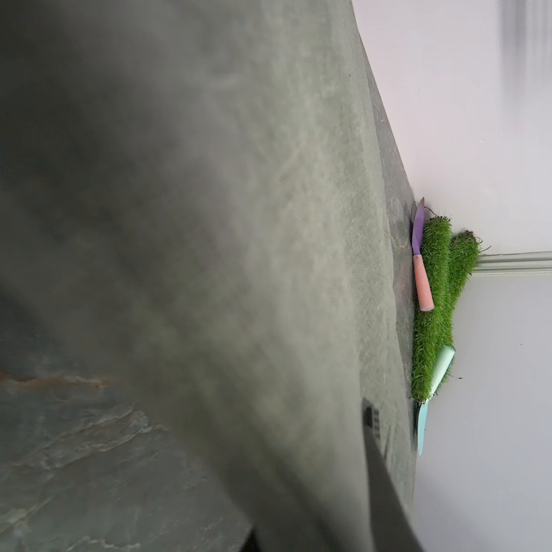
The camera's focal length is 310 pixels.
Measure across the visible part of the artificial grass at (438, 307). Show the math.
Real span ~ 37.7 cm
Edge pixels: (421, 402), (453, 234)
Apparent span = sqrt((453 - 421)**2 + (402 - 234)**2) = 171 px
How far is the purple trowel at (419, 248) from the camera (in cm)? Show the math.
Real span ~ 18.5 cm
Edge pixels: (416, 209), (425, 310)
Apparent span = sqrt((425 - 416)**2 + (310 - 209)**2) = 101 px
Distance from the camera = focal length * real span / apparent span = 310 * 18.5 / 101 = 56.8 cm
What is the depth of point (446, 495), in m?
0.617
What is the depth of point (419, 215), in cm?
61.8
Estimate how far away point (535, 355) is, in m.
0.656
